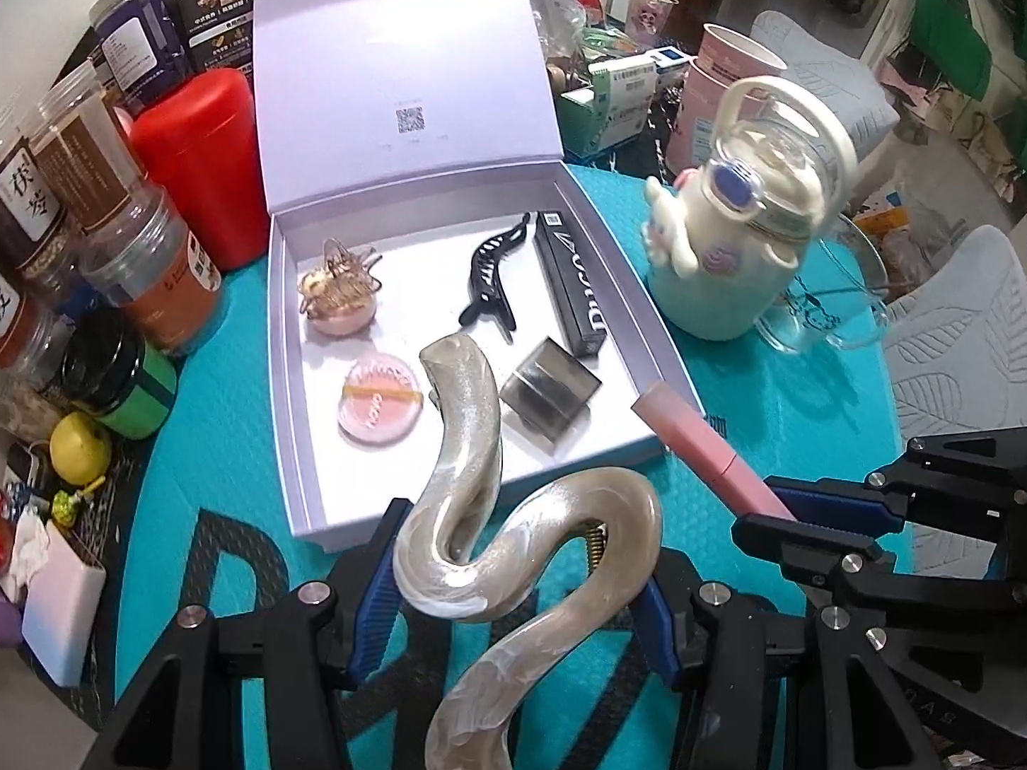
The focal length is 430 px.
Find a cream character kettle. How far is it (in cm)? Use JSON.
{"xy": [725, 244], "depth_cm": 22.0}
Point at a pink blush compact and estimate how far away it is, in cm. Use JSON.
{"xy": [379, 406], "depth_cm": 25.2}
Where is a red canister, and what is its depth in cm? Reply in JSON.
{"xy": [199, 145], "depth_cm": 19.7}
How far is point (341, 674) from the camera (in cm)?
6.2
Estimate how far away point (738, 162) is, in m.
0.186
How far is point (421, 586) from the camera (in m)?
0.087
